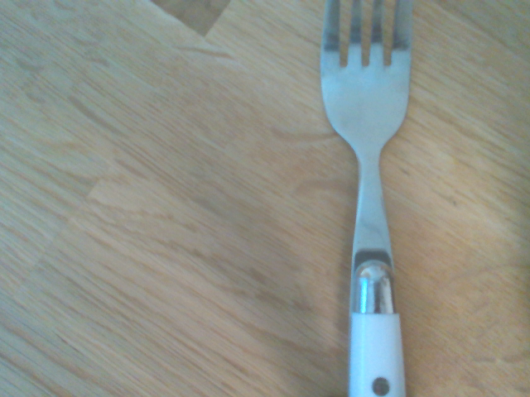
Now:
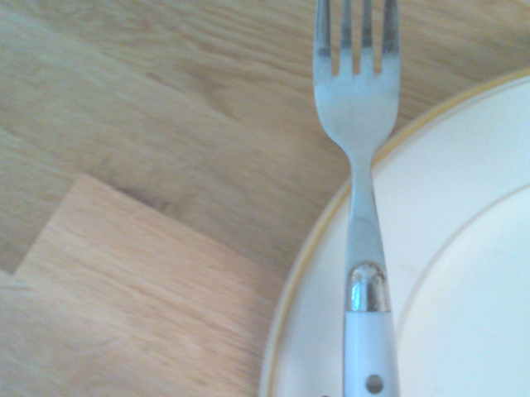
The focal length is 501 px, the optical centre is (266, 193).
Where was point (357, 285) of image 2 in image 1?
moved
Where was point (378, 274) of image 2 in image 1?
moved
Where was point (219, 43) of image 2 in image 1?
out of view
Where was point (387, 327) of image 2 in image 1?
moved
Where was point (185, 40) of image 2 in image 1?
out of view
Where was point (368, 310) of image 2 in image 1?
moved
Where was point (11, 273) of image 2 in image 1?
[195, 34]
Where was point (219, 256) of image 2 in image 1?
[474, 47]
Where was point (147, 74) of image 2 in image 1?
out of view
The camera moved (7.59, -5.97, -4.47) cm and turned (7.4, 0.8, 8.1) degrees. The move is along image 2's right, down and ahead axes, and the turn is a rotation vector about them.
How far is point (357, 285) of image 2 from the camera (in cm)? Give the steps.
Same point in image 1: it moved, so can't triangulate
Estimated depth ≈ 14.3 cm
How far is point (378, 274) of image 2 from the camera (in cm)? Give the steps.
Same point in image 1: it moved, so can't triangulate
Estimated depth ≈ 14.4 cm
